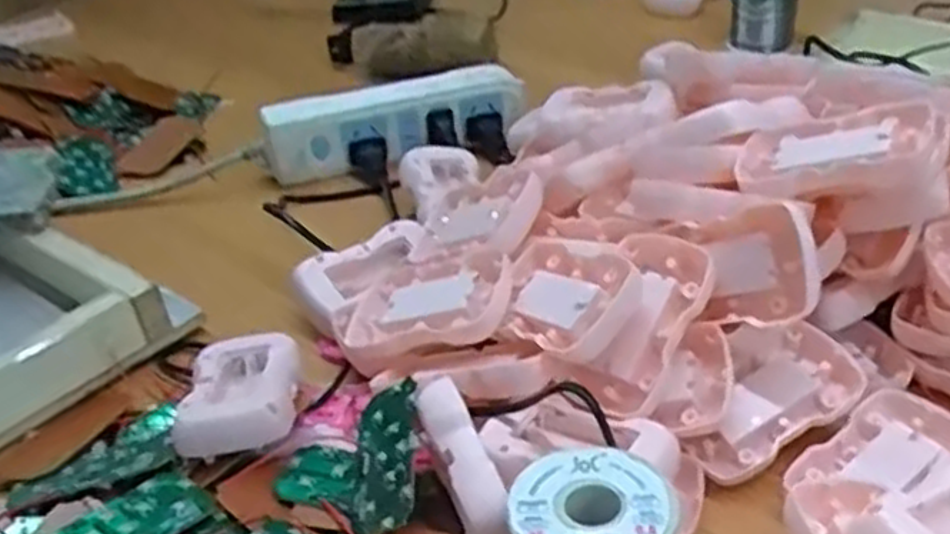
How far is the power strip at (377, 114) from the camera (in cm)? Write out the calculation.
Edge pixels: (264, 147), (525, 99)
Physical span ≈ 19.4 cm
Apparent span = √((525 - 264)² + (147 - 99)²) = 265 px
Focal length ≈ 950 px
Distance = focal length · physical span / apparent span = 950 · 19.4 / 265 = 69.5 cm
